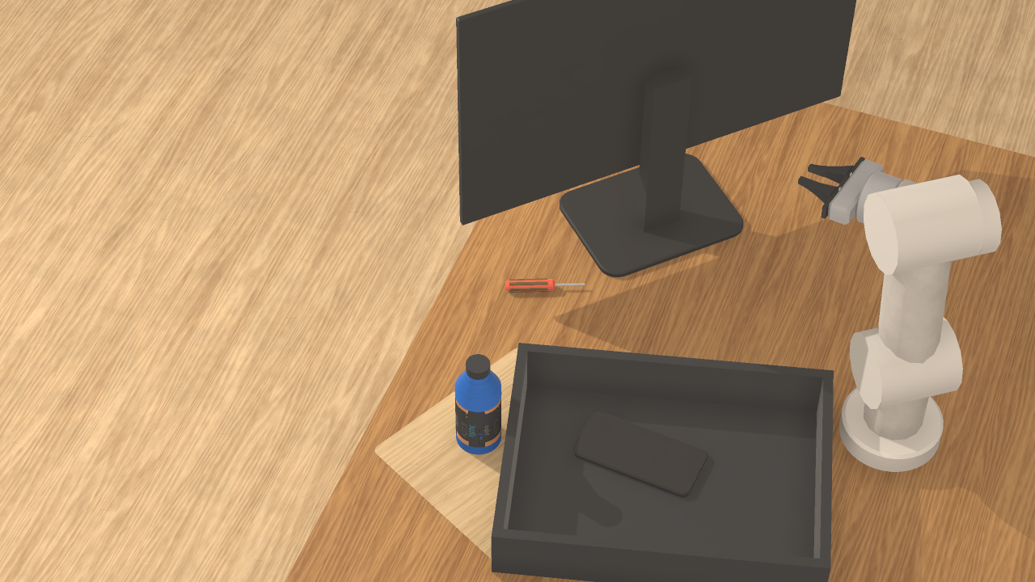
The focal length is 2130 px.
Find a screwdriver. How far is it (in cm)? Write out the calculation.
Location: (534, 285)
Edges: (505, 285), (584, 284)
Size in the image = sqrt((584 - 505)**2 + (285 - 284)**2) = 79 px
Physical size ~ 10.6 cm
Depth = focal length * physical size / size in the image = 2130 * 10.6 / 79 = 285.8 cm
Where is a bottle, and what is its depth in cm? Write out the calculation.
Location: (478, 406)
Edges: (455, 404), (500, 404)
Size in the image = 500 - 455 = 45 px
Physical size ~ 5.6 cm
Depth = focal length * physical size / size in the image = 2130 * 5.6 / 45 = 265.1 cm
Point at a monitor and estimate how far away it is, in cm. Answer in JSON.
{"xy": [631, 108], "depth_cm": 278.0}
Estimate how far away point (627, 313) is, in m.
2.852
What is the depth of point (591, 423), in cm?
271.4
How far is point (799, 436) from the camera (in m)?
2.714
